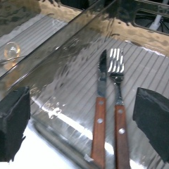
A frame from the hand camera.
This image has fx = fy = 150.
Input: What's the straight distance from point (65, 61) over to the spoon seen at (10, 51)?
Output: roughly 14.6 cm
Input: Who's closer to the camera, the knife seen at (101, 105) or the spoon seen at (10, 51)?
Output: Looks like the knife.
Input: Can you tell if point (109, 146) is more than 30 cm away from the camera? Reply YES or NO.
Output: NO
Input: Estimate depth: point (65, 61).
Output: Depth: 22.3 cm.
